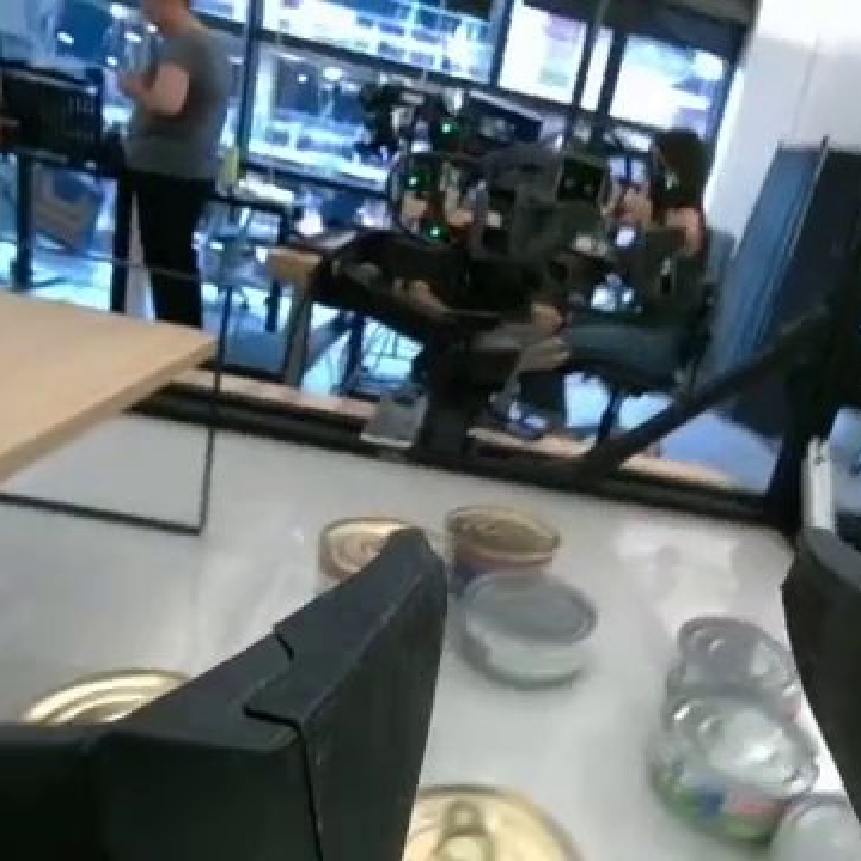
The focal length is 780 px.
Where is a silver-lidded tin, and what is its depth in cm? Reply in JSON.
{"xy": [733, 754], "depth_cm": 39.9}
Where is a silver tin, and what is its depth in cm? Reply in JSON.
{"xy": [524, 613], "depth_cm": 49.2}
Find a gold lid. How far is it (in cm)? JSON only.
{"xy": [477, 823], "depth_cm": 30.5}
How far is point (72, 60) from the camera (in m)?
3.551
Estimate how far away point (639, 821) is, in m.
0.386
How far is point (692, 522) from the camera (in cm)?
79.6
